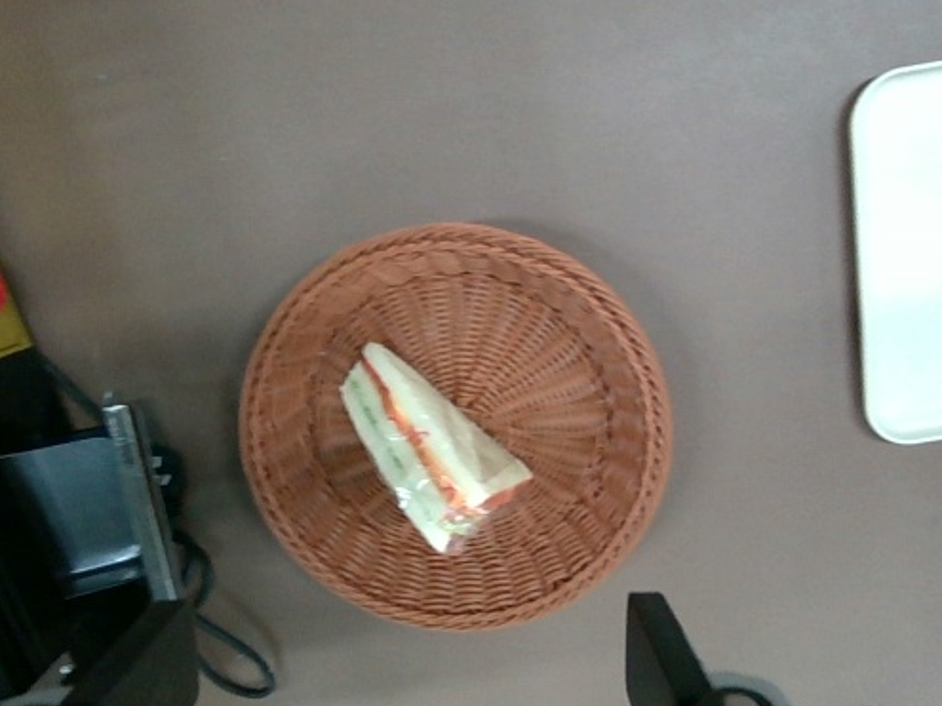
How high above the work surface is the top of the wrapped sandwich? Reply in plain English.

It reaches 5.0 inches.

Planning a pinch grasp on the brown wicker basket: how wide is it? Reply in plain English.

Around 11.5 inches across.

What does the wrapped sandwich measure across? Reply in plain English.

2.6 inches or so.

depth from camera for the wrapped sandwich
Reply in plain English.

Close to 17.6 inches.

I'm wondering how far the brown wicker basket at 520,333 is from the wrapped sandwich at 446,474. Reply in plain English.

About 4.9 inches apart.

